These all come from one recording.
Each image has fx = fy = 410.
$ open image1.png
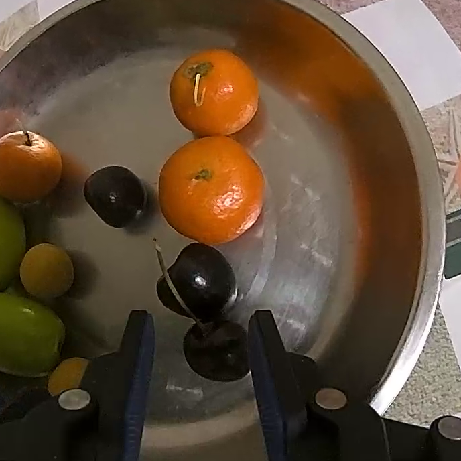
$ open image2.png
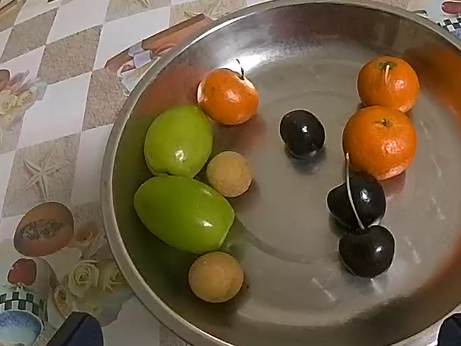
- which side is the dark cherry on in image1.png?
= left
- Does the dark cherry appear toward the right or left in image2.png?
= right
